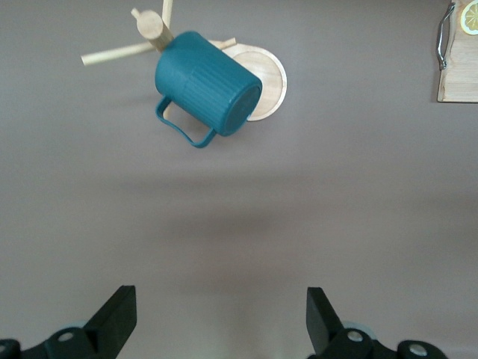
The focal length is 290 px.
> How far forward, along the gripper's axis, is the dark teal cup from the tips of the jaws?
5.7 inches
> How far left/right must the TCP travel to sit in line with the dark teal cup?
Left by 1.4 inches
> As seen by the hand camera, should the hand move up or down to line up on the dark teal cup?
Up
